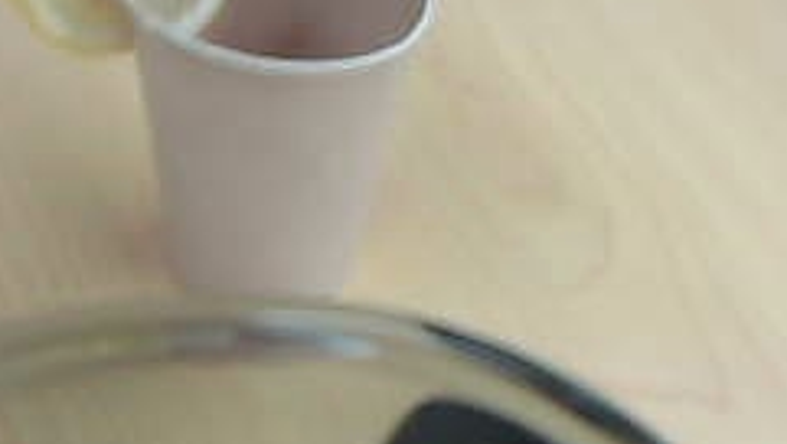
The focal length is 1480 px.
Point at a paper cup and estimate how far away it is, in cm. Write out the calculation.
Pixel: (269, 106)
Opposite edges: (137, 55), (386, 134)
Span in pixels = √((386 - 137)² + (134 - 55)²) = 261 px
Real span ≈ 6.2 cm
Distance from the camera = focal length · real span / span in pixels = 1480 · 6.2 / 261 = 35.2 cm
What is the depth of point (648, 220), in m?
0.461
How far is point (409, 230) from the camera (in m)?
0.444
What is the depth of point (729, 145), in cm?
49.0
